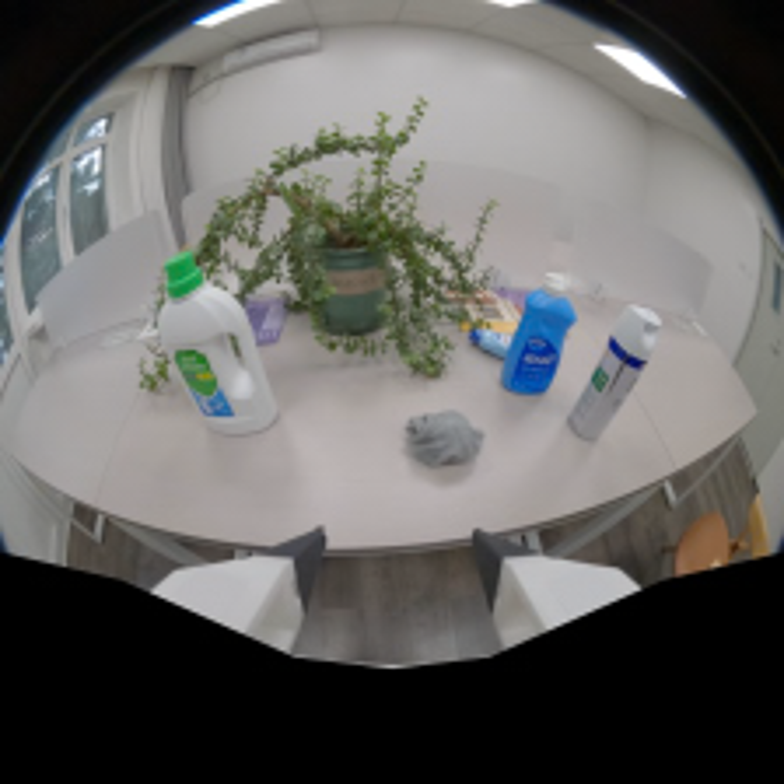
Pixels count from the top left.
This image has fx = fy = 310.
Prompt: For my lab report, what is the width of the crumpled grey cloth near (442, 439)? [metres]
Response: around 0.087 m

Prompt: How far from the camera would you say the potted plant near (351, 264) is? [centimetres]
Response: around 44.3 cm

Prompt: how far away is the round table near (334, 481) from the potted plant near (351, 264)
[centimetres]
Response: around 32.0 cm

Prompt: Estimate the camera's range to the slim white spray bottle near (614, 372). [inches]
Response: around 12.3 in

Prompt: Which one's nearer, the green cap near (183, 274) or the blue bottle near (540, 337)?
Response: the green cap

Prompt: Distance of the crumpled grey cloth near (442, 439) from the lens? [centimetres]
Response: around 34.1 cm

